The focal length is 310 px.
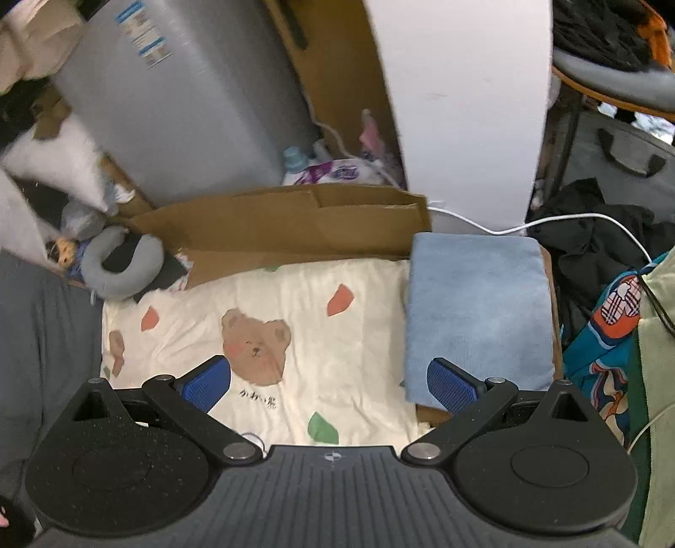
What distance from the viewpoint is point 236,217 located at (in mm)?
740

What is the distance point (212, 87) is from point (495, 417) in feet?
2.270

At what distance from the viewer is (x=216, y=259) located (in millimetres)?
889

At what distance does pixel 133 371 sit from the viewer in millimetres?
736

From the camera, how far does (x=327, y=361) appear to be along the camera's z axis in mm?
645

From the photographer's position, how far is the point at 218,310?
2.559 ft

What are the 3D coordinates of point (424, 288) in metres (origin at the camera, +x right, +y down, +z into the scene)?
(0.143, -0.002, 0.537)

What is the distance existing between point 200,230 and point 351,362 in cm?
56.3

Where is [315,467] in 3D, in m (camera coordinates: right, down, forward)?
(-0.005, 0.035, 0.055)

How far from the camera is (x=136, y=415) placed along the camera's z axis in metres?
0.077

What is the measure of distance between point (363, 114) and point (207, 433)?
82.4 centimetres

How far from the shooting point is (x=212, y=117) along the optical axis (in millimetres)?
570

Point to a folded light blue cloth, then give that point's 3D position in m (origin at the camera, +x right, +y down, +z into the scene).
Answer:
(479, 312), at (0.230, 0.038, 0.494)

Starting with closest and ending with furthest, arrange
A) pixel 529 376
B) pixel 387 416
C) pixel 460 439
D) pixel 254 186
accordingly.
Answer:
pixel 460 439 → pixel 529 376 → pixel 387 416 → pixel 254 186

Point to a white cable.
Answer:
[550,218]

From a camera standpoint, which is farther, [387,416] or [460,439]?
[387,416]

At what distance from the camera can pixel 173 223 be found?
2.713ft

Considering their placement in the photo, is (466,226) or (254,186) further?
(254,186)

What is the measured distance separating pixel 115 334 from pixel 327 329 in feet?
2.251
